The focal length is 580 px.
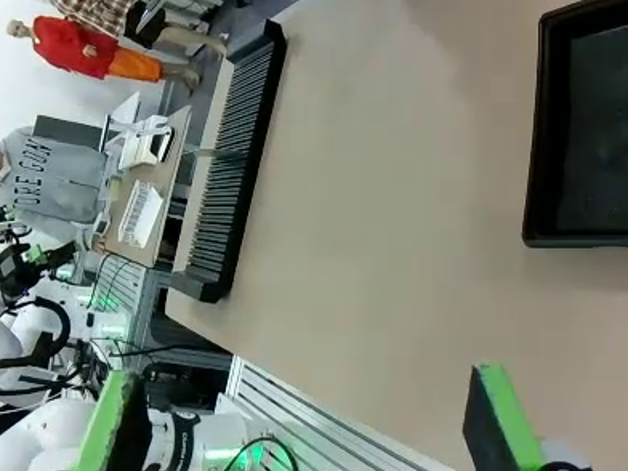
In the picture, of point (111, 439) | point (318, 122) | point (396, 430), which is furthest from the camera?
point (318, 122)

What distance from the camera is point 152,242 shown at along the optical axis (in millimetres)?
1984

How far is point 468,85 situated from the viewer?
535 mm

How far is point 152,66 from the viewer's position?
14.898 feet

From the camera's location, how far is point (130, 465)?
115mm

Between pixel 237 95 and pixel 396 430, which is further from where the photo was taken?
pixel 237 95

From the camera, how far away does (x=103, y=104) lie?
16.309 ft

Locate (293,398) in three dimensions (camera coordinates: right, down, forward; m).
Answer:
(-0.033, 0.280, 0.966)

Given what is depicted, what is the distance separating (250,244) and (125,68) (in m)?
4.122

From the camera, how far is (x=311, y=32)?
2.861ft

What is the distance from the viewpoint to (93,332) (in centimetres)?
205.0

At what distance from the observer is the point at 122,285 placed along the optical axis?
7.502 feet

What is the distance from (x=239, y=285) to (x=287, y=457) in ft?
1.021

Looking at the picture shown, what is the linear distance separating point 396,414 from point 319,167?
14.03 inches

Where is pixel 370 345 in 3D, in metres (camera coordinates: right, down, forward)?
(0.058, 0.112, 0.580)

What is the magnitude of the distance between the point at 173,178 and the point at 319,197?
1.318 metres

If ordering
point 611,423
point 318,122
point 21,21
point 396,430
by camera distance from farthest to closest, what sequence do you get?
point 21,21
point 318,122
point 396,430
point 611,423

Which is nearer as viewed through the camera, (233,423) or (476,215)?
(476,215)

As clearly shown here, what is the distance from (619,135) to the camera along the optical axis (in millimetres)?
365

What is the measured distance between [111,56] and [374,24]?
167.05 inches

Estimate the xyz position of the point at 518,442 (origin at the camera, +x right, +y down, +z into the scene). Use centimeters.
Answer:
(4.2, 4.2, 10.7)

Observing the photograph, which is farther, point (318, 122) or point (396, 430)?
point (318, 122)

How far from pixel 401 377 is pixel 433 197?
17.4 centimetres
